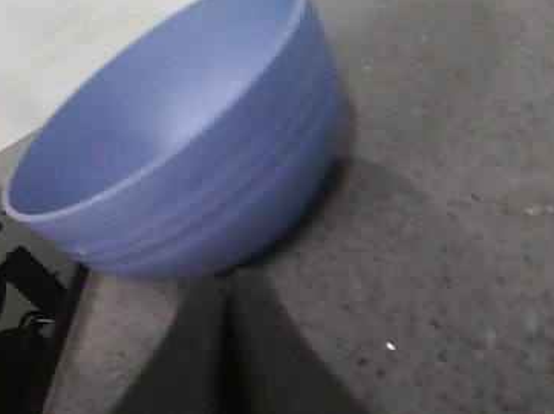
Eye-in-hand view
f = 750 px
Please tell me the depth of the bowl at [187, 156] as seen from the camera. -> The bowl at [187, 156] sits 9.1 in from the camera.
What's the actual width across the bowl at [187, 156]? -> The bowl at [187, 156] is approximately 4.6 in in width.
